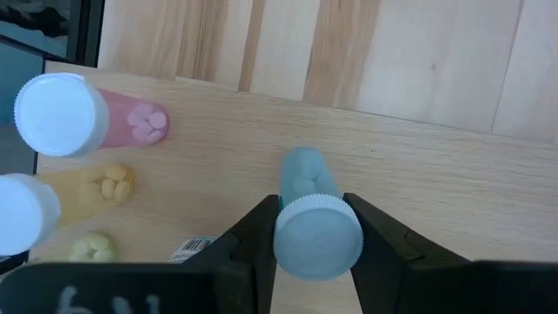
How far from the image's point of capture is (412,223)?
0.497 feet

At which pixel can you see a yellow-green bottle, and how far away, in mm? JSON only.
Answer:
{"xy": [91, 249], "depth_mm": 146}

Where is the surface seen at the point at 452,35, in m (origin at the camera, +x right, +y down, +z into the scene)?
(0.112, -0.082, 0.186)

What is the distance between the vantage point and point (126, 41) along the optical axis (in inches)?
7.45

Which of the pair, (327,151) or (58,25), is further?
(58,25)

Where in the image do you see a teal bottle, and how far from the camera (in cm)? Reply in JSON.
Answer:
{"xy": [313, 219], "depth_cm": 8.0}

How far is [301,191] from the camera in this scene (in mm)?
103

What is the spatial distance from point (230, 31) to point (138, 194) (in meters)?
0.118

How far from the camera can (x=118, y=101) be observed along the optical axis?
10.9cm

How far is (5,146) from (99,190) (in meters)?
0.120

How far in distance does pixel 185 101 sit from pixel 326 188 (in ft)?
0.290

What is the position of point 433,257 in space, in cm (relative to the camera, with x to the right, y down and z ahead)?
(3.3, 2.1, 6.1)

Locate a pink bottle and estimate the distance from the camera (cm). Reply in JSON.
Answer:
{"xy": [83, 118], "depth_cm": 8.8}

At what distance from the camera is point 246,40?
0.188 metres

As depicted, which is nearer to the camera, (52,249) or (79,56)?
(52,249)

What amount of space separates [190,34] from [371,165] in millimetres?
144

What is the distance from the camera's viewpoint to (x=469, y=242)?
0.499 ft

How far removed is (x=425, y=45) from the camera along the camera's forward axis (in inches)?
7.37

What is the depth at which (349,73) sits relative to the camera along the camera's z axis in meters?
0.189

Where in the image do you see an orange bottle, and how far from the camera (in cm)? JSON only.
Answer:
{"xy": [52, 200], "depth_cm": 9.5}

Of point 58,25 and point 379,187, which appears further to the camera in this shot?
point 58,25
